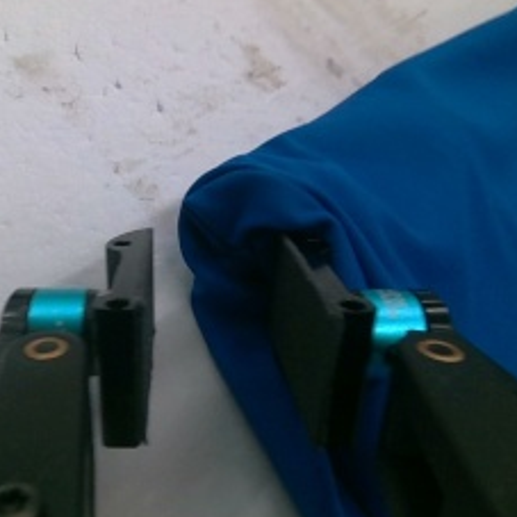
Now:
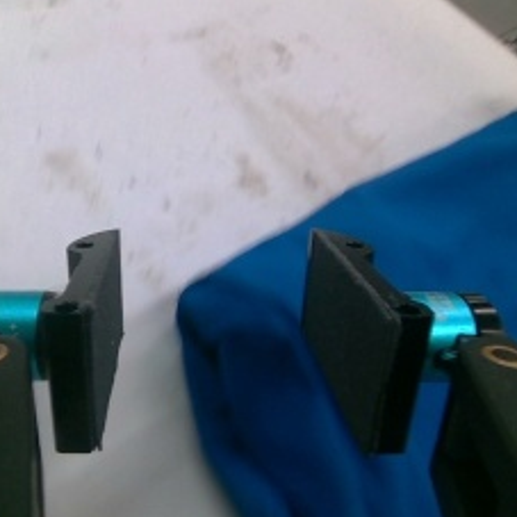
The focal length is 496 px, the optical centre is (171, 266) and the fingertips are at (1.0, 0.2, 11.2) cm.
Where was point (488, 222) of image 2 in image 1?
out of view
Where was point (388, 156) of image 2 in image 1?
[429, 33]
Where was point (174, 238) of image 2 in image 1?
[169, 142]
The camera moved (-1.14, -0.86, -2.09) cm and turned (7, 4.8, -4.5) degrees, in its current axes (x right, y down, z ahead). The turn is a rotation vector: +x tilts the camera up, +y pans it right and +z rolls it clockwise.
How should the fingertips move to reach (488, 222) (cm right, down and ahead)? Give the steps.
Same point in image 1: out of view, so can't triangulate
Depth by eye ≈ 23.2 cm
Right of the camera ≈ 15.0 cm
Down from the camera ≈ -2.1 cm
Offset = (right, down, depth) - fingertips = (15.0, -2.1, 23.2) - (1.0, 0.2, 11.2) = (14.0, -2.3, 12.0) cm
If I closed now, would that point be between the fingertips? no
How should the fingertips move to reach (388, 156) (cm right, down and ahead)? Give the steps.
Same point in image 1: (429, 33)
Lens distortion: small
Without the rotation = (429, 33) rotated by (-7, -4.8, 4.5) degrees = (382, 128)
Shift in y = 128 - 156 = -28 px
Pixels from centre = 128 - 266 = -138 px
Depth = (focal length × move down - pixels from centre × move ahead) / shift = (496 × (-0.86) - (-138) × (-2.09)) / (-28) = (-426.56 - 288.42) / (-28) = -714.98 / (-28) = 25.5 cm
Right of the camera = (x - centre x) × depth / focal length = (388 - 171) × 25.5 / 496 = 11.2 cm
Down from the camera = (y - centre y) × depth / focal length = (156 - 266) × 25.5 / 496 = -5.7 cm
Offset = (right, down, depth) - fingertips = (11.2, -5.7, 25.5) - (1.0, 0.2, 11.2) = (10.2, -5.9, 14.3) cm
If I closed now, would that point be between the fingertips? no
